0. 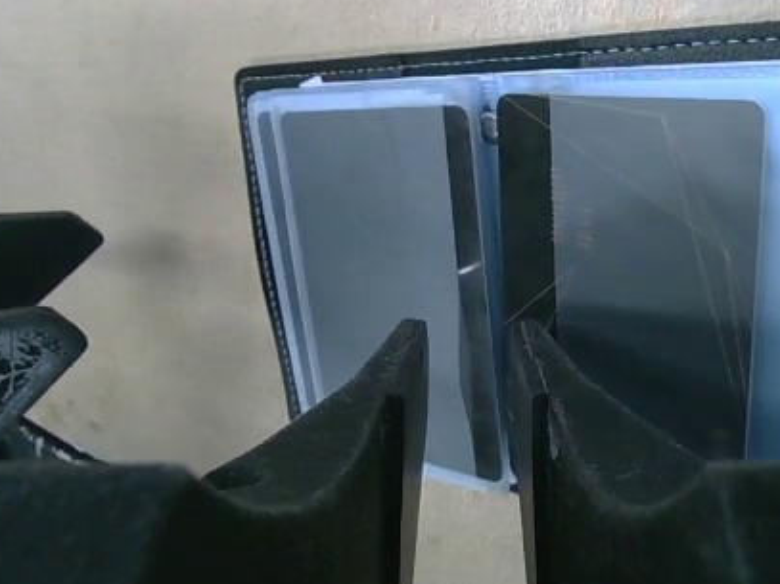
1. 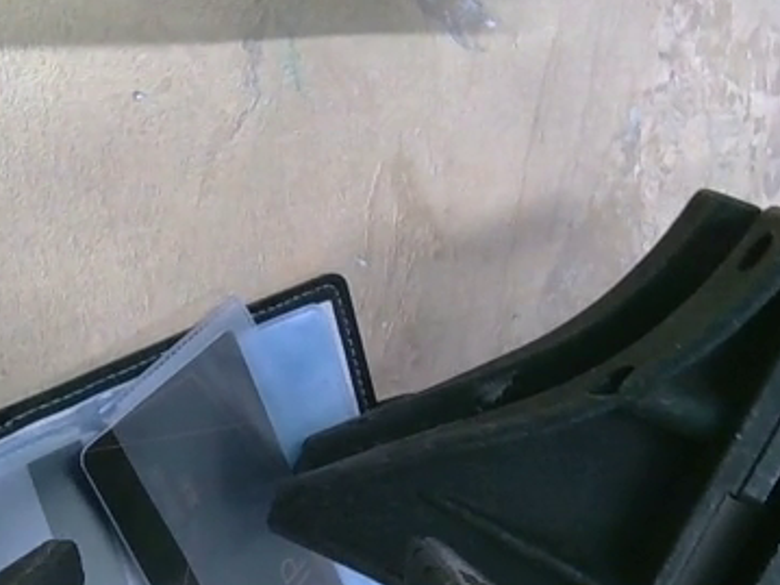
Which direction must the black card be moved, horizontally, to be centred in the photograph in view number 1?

right

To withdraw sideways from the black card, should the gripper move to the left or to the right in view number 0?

left

